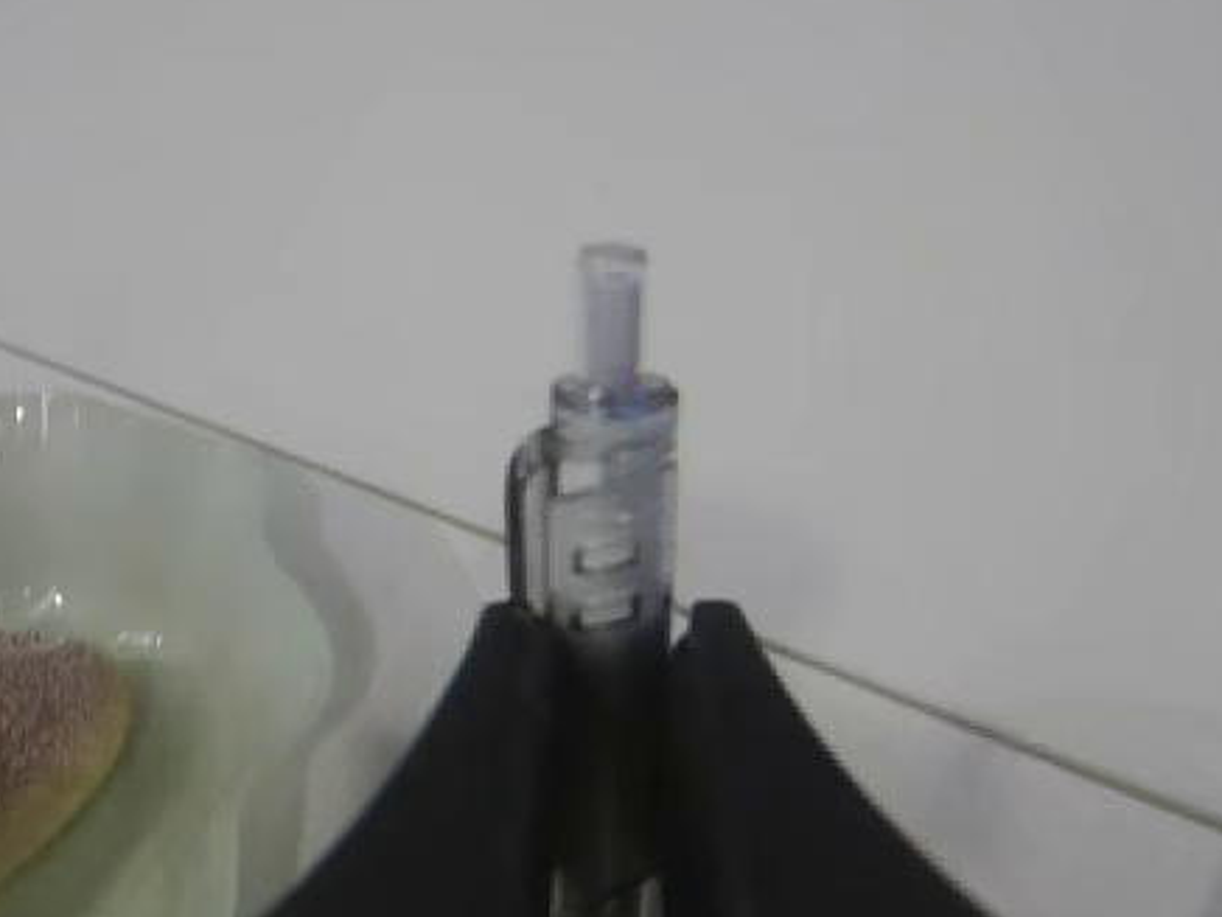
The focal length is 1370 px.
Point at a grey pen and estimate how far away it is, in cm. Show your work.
Pixel: (589, 483)
Endpoints: (525, 605), (667, 609)
Size in the image = sqrt((667 - 525)**2 + (609 - 605)**2) = 142 px
Physical size ~ 1.2 cm
Distance from the camera = focal length * physical size / size in the image = 1370 * 1.2 / 142 = 11.6 cm
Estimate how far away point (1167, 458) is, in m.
0.439
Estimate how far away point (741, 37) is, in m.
0.615
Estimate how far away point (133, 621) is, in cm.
41.7
